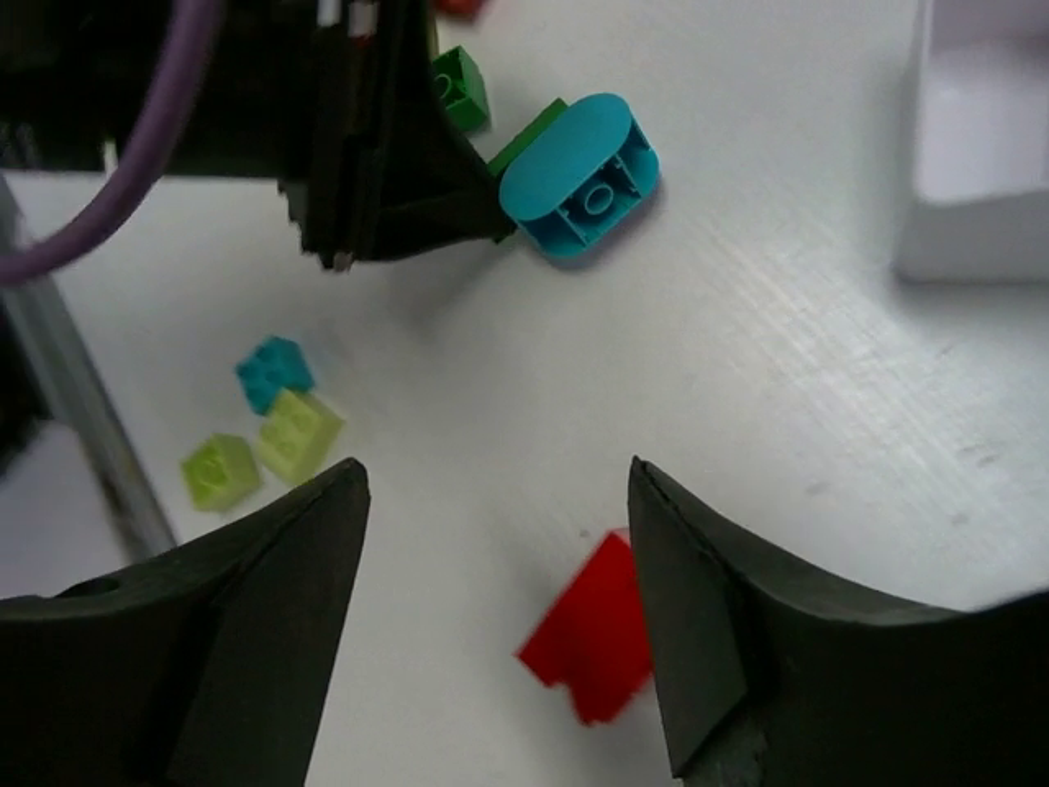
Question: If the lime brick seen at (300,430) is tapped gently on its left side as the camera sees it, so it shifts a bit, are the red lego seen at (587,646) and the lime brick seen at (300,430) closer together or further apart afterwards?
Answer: closer together

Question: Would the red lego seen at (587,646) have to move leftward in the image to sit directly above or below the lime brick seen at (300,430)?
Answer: yes

